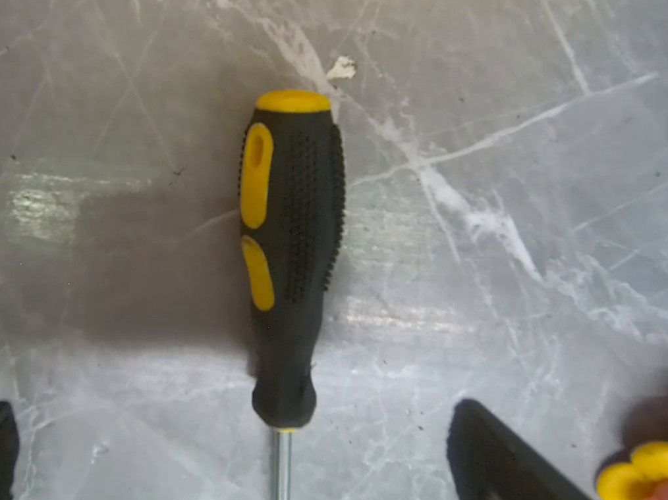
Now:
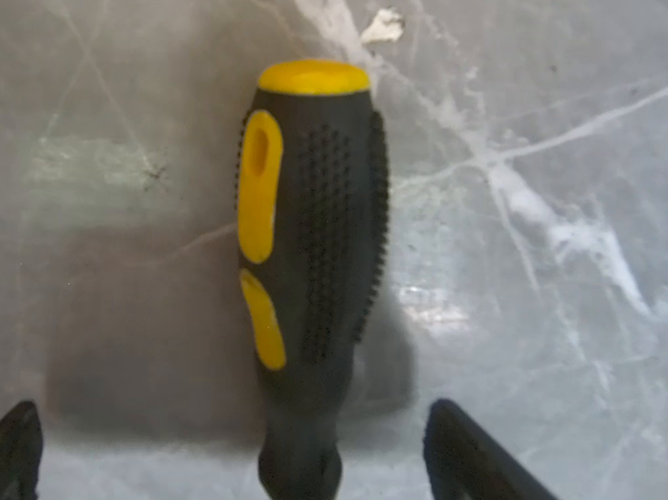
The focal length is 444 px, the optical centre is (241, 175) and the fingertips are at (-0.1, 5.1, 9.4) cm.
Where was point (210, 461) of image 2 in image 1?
[213, 402]
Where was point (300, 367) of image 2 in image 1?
[285, 306]
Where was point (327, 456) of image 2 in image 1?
[304, 383]
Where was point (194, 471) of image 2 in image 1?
[200, 410]
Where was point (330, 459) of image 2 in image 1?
[307, 387]
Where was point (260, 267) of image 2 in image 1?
[257, 231]
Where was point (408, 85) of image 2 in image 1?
[361, 109]
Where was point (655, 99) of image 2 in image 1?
[533, 122]
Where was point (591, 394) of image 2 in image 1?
[504, 345]
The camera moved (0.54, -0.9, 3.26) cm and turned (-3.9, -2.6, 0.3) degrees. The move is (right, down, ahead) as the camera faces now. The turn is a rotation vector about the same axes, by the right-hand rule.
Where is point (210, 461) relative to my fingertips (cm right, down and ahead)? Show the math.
Match in image 1: (213, 402)
Lens distortion: small
With the camera's turn undone = (213, 402) rotated by (3.9, 2.6, -0.3) degrees = (235, 365)
Disparity in y = 365 - 461 = -96 px
Pixels from centre = 365 - 175 = 190 px
Depth = (focal length · move down - pixels from centre · move ahead) / disparity = (444 · (-0.9) - 190 · 3.26) / (-96) = (-399.6 - 619.4) / (-96) = -1019 / (-96) = 10.6 cm
Right of the camera ≈ -0.7 cm
Down from the camera ≈ 6.4 cm
Offset = (right, down, depth) - fingertips = (-0.7, 6.4, 10.6) - (-0.1, 5.1, 9.4) = (-0.6, 1.3, 1.2) cm
Is that point where the fingertips would close? maybe
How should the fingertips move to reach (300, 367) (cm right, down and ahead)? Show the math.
Match in image 1: (285, 306)
Lens distortion: small
With the camera's turn undone = (285, 306) rotated by (3.9, 2.6, -0.3) degrees = (305, 274)
Disparity in y = 274 - 367 = -93 px
Pixels from centre = 274 - 175 = 99 px
Depth = (focal length · move down - pixels from centre · move ahead) / disparity = (444 · (-0.9) - 99 · 3.26) / (-93) = (-399.6 - 322.74) / (-93) = -722.34 / (-93) = 7.8 cm
Right of the camera ≈ 1.0 cm
Down from the camera ≈ 3.2 cm
Offset = (right, down, depth) - fingertips = (1.0, 3.2, 7.8) - (-0.1, 5.1, 9.4) = (1.1, -1.9, -1.6) cm
Is that point where the fingertips would close? no
